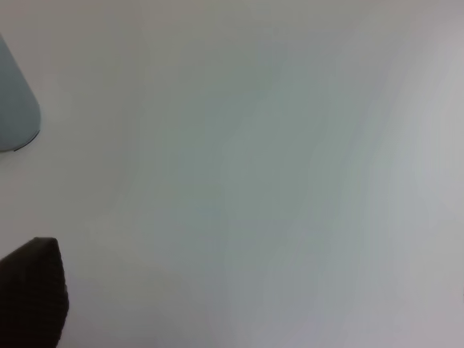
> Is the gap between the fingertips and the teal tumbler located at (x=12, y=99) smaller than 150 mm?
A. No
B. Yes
A
